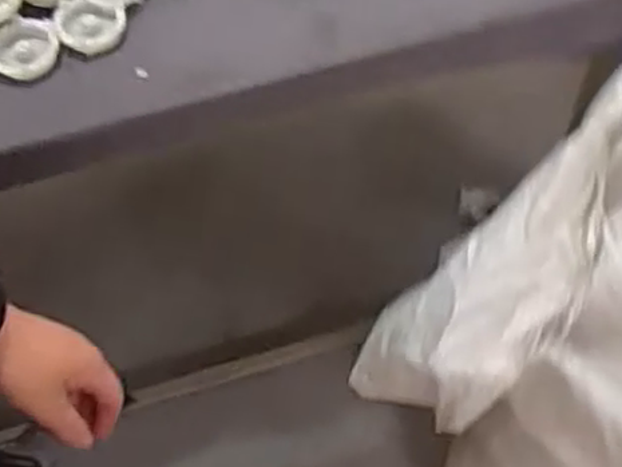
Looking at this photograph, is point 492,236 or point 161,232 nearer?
point 492,236

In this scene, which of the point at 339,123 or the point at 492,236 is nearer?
the point at 492,236

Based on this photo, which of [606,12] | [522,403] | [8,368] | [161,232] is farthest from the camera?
[161,232]

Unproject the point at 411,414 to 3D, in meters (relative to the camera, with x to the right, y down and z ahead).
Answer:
(0.147, 0.265, 1.327)

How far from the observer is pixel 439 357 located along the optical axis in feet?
2.866

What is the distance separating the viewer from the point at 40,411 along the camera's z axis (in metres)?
0.577

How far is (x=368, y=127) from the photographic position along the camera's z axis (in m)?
1.552

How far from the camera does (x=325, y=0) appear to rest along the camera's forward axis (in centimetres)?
80.9

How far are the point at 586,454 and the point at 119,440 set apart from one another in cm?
67.7

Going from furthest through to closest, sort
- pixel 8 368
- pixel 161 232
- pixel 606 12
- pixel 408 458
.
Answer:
1. pixel 161 232
2. pixel 408 458
3. pixel 606 12
4. pixel 8 368

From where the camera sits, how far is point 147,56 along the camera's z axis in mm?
785

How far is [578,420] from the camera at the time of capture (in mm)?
953

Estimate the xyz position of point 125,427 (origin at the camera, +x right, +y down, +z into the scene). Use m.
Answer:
(-0.270, 0.281, 1.324)

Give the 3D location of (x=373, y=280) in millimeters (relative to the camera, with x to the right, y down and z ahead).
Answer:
(108, 80, 1553)

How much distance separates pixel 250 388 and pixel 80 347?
771 millimetres

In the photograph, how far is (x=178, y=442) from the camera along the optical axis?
1.324 m

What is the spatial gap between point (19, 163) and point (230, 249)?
80.5 centimetres

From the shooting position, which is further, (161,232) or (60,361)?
(161,232)

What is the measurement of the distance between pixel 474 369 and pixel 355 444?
19.91 inches

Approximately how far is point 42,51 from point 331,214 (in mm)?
834

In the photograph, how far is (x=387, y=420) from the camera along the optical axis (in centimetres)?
132.3

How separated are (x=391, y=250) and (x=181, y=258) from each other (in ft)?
1.172

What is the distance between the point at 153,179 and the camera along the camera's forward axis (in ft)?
4.979
